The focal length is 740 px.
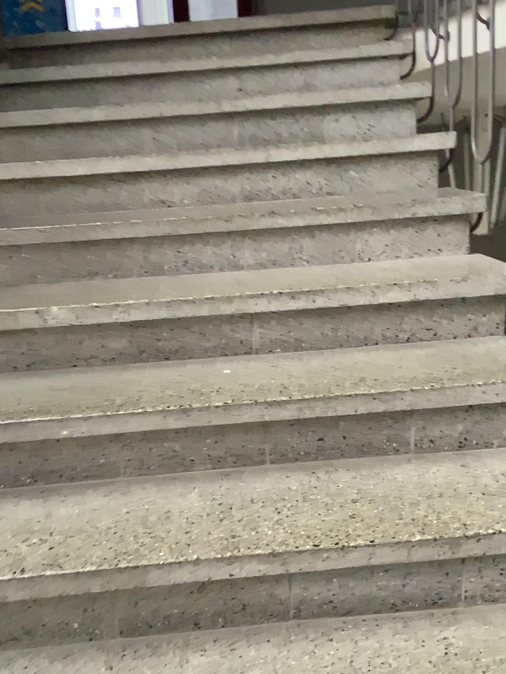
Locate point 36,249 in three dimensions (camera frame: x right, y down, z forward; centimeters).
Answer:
(-62, -25, 208)

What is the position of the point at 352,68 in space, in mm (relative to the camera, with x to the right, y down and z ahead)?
(346, -934, 2613)

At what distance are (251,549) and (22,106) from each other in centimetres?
203

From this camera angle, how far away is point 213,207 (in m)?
2.09

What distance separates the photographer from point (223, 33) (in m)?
2.86

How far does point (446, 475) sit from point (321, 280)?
1.80ft

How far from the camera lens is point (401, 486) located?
1.44 m

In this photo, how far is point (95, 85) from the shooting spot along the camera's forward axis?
9.20 ft

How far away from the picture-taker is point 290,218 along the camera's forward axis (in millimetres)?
2050

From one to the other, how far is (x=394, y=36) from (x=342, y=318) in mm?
1432

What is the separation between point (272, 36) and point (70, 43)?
0.82 metres

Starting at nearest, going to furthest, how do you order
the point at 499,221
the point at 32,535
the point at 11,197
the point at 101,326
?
the point at 32,535, the point at 101,326, the point at 499,221, the point at 11,197

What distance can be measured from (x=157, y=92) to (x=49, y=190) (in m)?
0.69

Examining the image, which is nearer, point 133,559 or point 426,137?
point 133,559

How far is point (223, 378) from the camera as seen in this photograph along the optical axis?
1.62 m

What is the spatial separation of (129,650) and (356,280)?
958mm

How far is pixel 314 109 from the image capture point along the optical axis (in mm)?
2538

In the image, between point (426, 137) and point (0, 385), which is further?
point (426, 137)

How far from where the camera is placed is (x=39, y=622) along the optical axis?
4.09ft

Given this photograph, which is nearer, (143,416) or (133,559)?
(133,559)

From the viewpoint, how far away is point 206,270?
1941mm

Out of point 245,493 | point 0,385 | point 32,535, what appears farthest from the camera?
point 0,385

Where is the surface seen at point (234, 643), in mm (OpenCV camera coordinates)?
(-32, 522, 1252)
